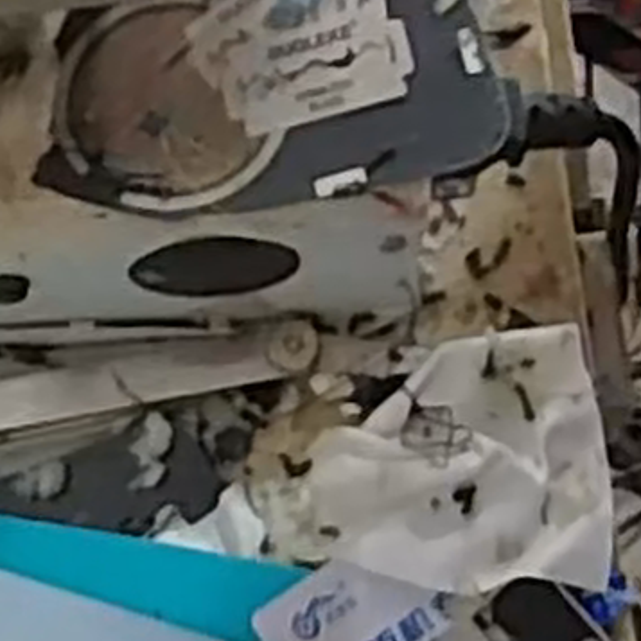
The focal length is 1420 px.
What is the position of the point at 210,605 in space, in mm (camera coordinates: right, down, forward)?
(-27, 72, 358)

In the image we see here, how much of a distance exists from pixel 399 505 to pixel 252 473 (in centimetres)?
4.3

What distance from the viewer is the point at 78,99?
0.329 metres

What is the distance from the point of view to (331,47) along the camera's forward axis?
323 mm

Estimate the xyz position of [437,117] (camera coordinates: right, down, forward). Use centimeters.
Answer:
(2.6, -4.5, 31.8)

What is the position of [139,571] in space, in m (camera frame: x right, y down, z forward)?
(-0.045, 0.063, 0.362)

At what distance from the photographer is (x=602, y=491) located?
0.371 metres

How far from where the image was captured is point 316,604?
0.360 m

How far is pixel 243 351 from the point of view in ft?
1.235

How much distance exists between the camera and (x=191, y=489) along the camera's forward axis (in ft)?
1.238

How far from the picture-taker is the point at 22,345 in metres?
0.377

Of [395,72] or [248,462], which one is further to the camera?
[248,462]

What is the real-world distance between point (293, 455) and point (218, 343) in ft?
0.119

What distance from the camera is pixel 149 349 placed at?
37.9cm

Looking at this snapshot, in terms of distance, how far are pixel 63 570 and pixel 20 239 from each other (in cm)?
8.8

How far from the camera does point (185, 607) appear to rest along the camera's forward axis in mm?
358

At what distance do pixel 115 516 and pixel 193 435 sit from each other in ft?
0.095

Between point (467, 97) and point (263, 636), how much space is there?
14.3 cm

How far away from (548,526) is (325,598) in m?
0.061
